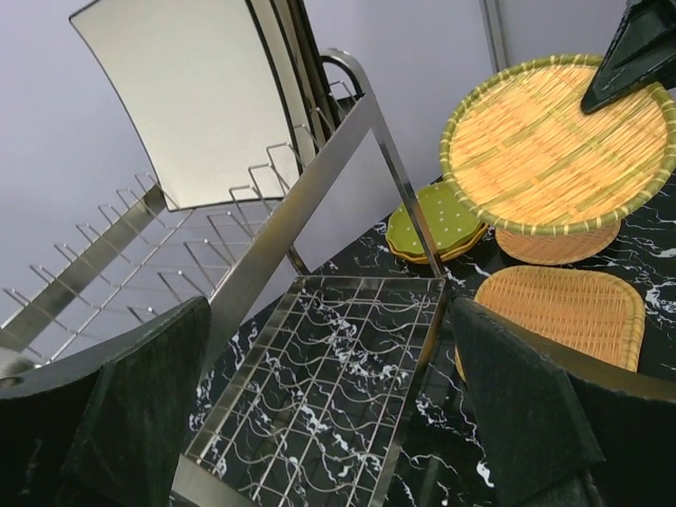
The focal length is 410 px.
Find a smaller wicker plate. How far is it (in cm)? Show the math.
Location: (587, 311)
Edges: (498, 272), (642, 332)
Span in the image = √((642 − 498)² + (332 − 272)²) = 156 px
Real span ≈ 19.0 cm
Depth = focal length × real span / span in the image = 410 × 19.0 / 156 = 49.9 cm
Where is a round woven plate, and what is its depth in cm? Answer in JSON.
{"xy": [533, 166], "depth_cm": 35.3}
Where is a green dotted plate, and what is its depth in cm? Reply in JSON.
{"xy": [454, 226], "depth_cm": 73.8}
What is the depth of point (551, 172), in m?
0.344
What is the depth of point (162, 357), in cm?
10.5
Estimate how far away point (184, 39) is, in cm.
35.8
